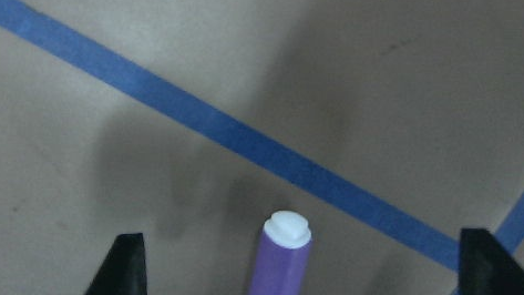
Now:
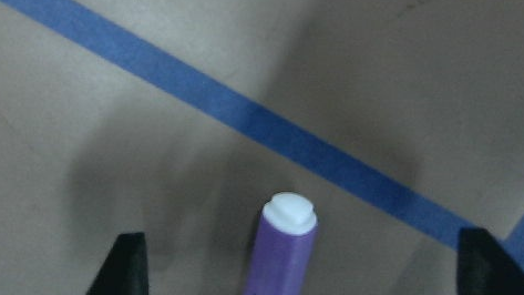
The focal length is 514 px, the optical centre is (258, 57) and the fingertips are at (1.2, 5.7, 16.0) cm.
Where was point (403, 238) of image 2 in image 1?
[389, 251]
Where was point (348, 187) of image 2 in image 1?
[339, 206]
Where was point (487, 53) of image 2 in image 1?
[462, 87]
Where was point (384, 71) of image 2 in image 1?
[370, 103]
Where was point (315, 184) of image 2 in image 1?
[309, 203]
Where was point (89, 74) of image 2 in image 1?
[111, 107]
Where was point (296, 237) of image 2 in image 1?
[292, 250]
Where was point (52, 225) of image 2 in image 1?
[77, 240]
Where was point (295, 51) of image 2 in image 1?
[291, 86]
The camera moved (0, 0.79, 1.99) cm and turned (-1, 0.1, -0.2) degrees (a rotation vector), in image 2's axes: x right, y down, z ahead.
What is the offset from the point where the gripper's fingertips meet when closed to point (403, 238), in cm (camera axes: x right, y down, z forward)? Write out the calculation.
In image 1: (389, 251)
Lens distortion: small
Corrected for the turn = (389, 251) rotated by (1, -0.1, 0.2) degrees = (387, 241)
Parallax in x = 387 - 403 = -16 px
Pixels from centre = 387 - 258 = 129 px
Depth = (focal length * move right - pixels from centre * move ahead) / parallax = (514 * 0 - 129 * 1.99) / (-16) = (0 - 256.71) / (-16) = -256.71 / (-16) = 16.0 cm
Right of the camera = (x - centre x) * depth / focal length = (403 - 258) * 16.0 / 514 = 4.5 cm
Down from the camera = (y - centre y) * depth / focal length = (238 - 57) * 16.0 / 514 = 5.6 cm
From the fingertips = (right, down, depth) - fingertips = (4.5, 5.6, 16.0) - (1.2, 5.7, 16.0) = (3.3, -0.1, 0.0) cm
Would the fingertips close on that exact spot? maybe
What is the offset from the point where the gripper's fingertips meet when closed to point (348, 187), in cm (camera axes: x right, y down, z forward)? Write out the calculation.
In image 1: (339, 206)
Lens distortion: small
Corrected for the turn = (339, 206) rotated by (1, -0.1, 0.2) degrees = (337, 197)
Parallax in x = 337 - 348 = -11 px
Pixels from centre = 337 - 258 = 79 px
Depth = (focal length * move right - pixels from centre * move ahead) / parallax = (514 * 0 - 79 * 1.99) / (-11) = (0 - 157.21) / (-11) = -157.21 / (-11) = 14.3 cm
Right of the camera = (x - centre x) * depth / focal length = (348 - 258) * 14.3 / 514 = 2.5 cm
Down from the camera = (y - centre y) * depth / focal length = (187 - 57) * 14.3 / 514 = 3.6 cm
From the fingertips = (right, down, depth) - fingertips = (2.5, 3.6, 14.3) - (1.2, 5.7, 16.0) = (1.3, -2.1, -1.7) cm
Would the fingertips close on that exact spot? no
